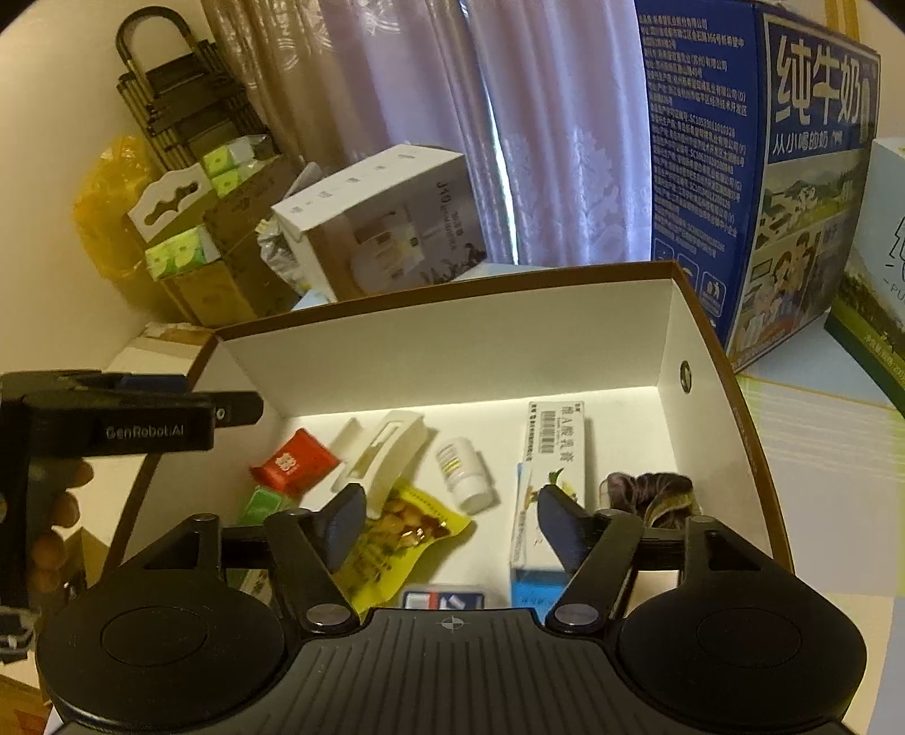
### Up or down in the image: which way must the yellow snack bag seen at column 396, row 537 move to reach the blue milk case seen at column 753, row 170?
up

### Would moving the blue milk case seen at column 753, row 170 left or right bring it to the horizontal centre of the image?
left

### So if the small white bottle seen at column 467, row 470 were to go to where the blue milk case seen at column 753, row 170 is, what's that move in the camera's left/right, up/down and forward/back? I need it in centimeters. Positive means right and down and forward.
(15, -17, -12)

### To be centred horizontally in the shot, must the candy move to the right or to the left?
right

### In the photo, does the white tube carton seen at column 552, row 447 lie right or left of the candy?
right

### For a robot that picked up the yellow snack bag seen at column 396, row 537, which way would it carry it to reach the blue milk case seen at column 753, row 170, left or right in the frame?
right

